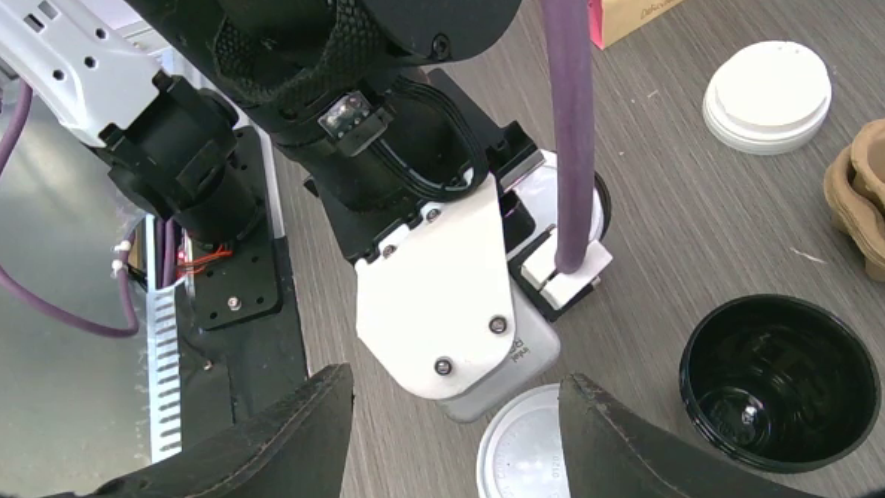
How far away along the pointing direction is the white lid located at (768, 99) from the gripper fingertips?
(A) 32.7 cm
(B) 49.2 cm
A
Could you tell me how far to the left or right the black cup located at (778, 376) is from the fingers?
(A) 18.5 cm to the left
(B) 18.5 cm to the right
B
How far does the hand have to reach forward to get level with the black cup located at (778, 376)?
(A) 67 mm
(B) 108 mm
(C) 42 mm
B
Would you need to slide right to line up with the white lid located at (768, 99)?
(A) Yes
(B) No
A
